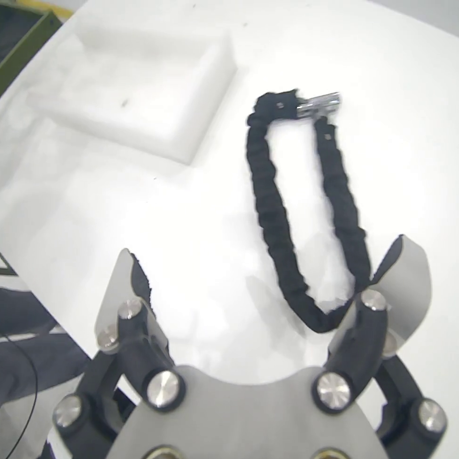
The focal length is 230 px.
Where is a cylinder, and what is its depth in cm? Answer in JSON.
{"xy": [321, 103], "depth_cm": 25.2}
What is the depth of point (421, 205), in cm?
23.2
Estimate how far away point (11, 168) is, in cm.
32.3
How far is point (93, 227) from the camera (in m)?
0.281
